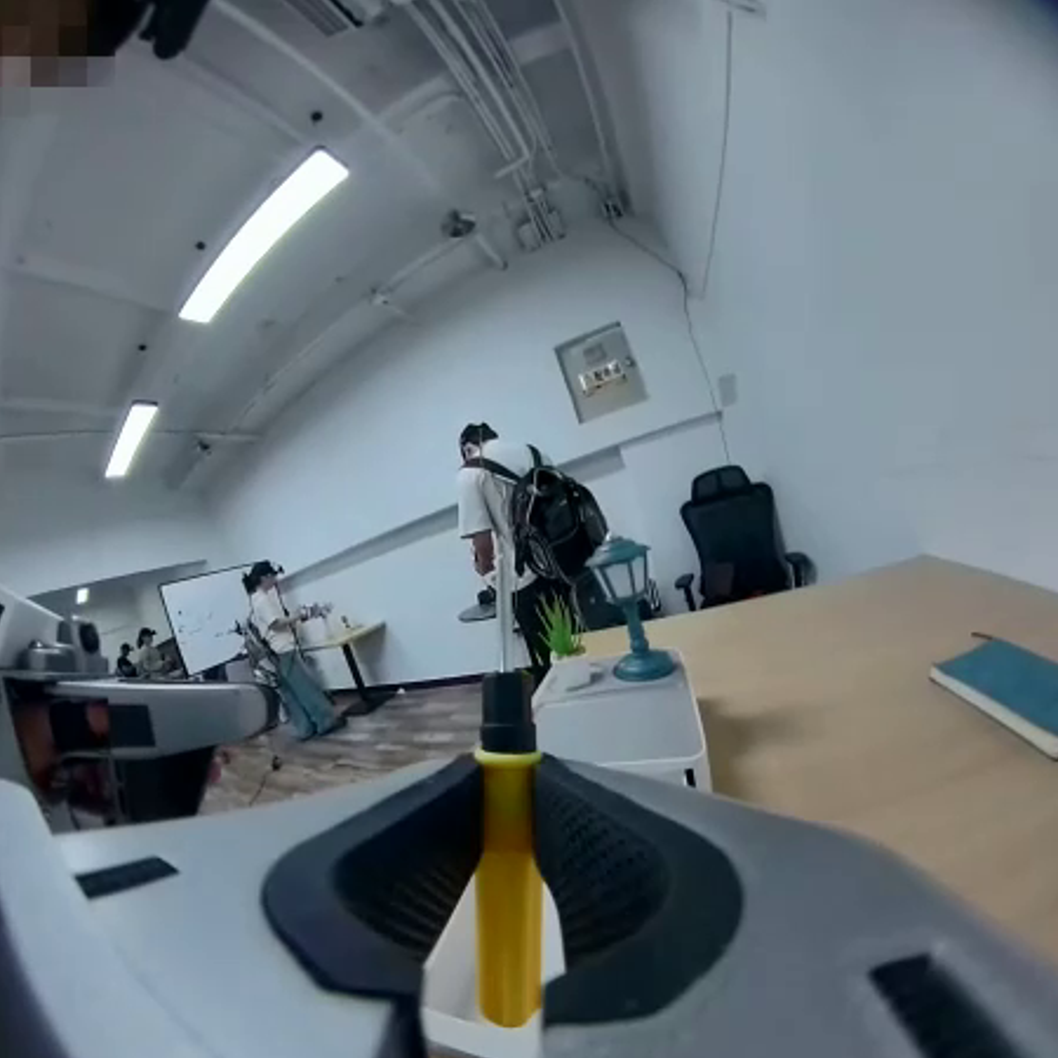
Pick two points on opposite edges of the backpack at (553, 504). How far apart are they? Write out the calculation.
True size ≈ 30.1 cm
Endpoints: (512, 524), (586, 490)
Size in the image = √((586 - 512)² + (524 - 490)²) = 81 px
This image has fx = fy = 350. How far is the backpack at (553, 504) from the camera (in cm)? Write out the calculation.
Distance = focal length · true size / size in the image = 350 · 30.1 / 81 = 130.1 cm
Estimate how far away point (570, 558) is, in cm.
124.5
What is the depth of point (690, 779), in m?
0.266
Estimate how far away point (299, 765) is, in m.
2.178
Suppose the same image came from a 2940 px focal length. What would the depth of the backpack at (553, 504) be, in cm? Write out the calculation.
Distance = focal length · true size / size in the image = 2940 · 30.1 / 81 = 1092.5 cm
